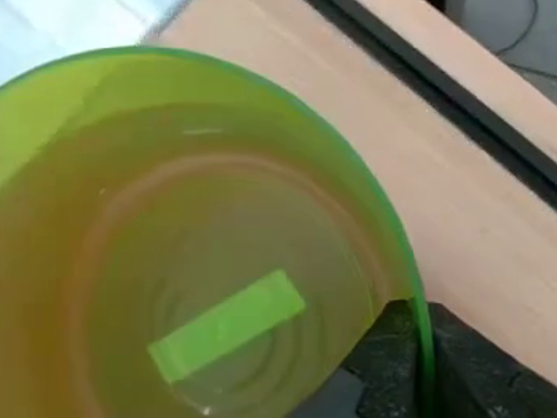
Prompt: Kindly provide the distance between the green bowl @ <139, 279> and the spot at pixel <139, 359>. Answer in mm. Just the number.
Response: 22

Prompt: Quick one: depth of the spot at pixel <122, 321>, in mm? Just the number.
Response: 153

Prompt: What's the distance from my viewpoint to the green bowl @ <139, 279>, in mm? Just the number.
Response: 153

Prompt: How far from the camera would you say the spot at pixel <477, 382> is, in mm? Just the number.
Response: 64

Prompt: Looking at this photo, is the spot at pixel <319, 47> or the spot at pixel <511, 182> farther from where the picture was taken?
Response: spot at pixel <319, 47>

